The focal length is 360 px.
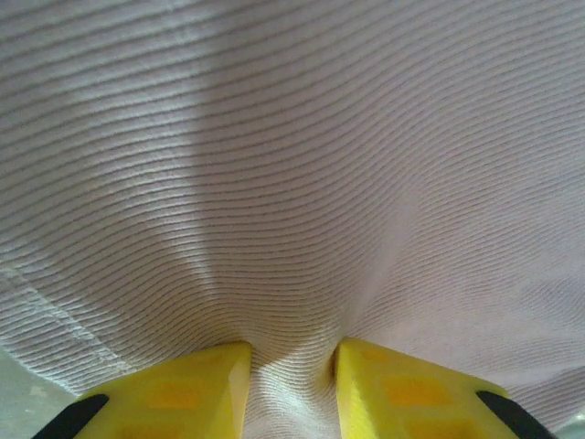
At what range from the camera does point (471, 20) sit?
6.3 centimetres

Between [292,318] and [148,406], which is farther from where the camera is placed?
[292,318]

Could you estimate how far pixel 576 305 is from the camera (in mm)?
124

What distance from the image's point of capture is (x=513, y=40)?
67 mm

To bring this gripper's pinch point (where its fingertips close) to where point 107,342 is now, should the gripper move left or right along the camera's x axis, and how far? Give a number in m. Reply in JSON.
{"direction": "left", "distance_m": 0.040}

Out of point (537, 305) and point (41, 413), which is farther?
point (537, 305)

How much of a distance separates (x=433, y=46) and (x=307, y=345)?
2.75 inches

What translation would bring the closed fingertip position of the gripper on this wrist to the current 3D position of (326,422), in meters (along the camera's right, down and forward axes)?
(0.012, 0.028, 0.018)

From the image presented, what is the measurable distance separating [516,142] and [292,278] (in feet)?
0.193

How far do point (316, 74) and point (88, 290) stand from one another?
2.29 inches

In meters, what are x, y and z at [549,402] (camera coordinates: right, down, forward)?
(0.114, 0.079, 0.154)

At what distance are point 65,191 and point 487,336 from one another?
13.4cm

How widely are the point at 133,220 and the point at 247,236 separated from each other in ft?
0.070

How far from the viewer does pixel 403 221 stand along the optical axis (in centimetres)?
8.4

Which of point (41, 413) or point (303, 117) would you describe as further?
point (41, 413)

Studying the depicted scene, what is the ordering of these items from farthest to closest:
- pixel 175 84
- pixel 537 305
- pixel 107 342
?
pixel 537 305 > pixel 107 342 > pixel 175 84

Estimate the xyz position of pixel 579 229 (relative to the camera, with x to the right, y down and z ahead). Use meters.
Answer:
(0.083, 0.002, 0.101)

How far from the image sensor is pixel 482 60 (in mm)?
68

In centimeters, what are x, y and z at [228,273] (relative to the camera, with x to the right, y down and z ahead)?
(-1.2, 1.1, 7.5)

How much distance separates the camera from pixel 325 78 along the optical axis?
0.058 meters

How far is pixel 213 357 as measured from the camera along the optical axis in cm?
7.8

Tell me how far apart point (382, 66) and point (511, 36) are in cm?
2.7

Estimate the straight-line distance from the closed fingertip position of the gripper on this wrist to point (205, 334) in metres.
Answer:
0.023

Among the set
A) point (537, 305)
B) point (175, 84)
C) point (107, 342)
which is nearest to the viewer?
point (175, 84)

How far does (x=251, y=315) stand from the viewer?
0.273 feet

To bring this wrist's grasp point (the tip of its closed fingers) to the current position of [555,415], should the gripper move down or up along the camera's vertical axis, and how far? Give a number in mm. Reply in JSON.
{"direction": "down", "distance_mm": 50}

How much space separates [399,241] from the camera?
8.8 centimetres
